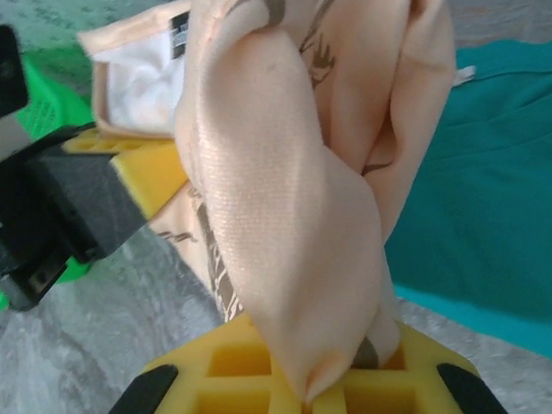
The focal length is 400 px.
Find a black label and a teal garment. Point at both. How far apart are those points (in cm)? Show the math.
Black label: pixel (180, 22), depth ≈ 17.0 cm
Teal garment: pixel (507, 243), depth ≈ 17.1 cm
Difference across the image ≈ 17.1 cm
Depth difference = 17.1 − 17.0 = 0.1 cm
Straight-line distance = √(difference across the image² + depth difference²) = √(17.1² + 0.1²) = 17.1 cm
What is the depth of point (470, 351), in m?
0.202
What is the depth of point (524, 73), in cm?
18.9
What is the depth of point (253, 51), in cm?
6.0
